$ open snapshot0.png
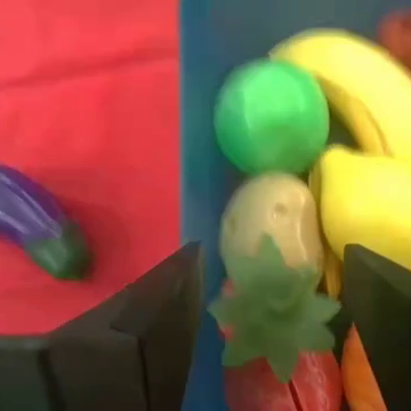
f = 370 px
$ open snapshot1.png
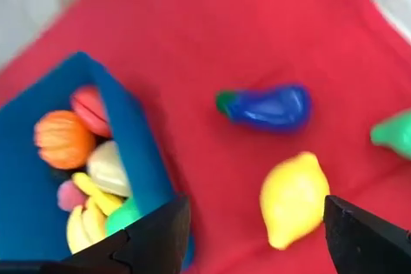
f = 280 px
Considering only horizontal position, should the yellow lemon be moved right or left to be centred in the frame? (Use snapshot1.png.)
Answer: left
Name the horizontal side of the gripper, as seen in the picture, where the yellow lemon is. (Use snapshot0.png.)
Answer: right
